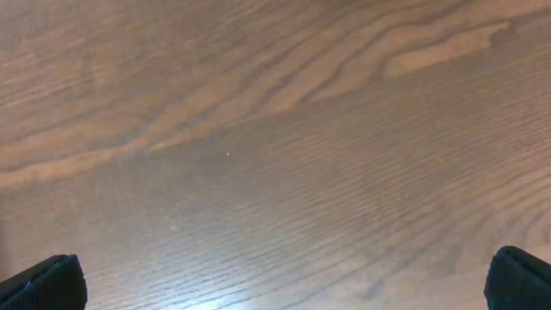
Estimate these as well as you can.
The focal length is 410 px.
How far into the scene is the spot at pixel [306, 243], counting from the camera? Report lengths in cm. 35.7cm
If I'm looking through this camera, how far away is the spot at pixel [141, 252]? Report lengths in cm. 36.3cm
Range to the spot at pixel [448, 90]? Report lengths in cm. 35.4cm
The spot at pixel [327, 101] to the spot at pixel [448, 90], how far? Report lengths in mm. 108mm
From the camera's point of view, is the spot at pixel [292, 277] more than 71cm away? nope
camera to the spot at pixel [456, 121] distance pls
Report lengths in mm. 353mm
